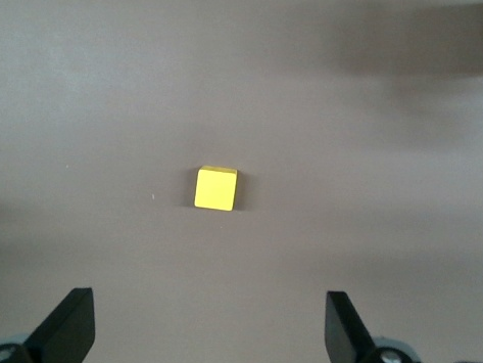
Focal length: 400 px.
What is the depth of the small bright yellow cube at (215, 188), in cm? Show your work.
Physical span ~ 5.5 cm
Edges: (213, 209), (218, 167)
Apparent span = sqrt((218 - 213)**2 + (209 - 167)**2) = 42 px
Depth = focal length * physical span / apparent span = 400 * 5.5 / 42 = 52.4 cm
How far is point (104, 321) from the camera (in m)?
0.585
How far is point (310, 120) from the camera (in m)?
0.553
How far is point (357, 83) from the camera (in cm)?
54.7
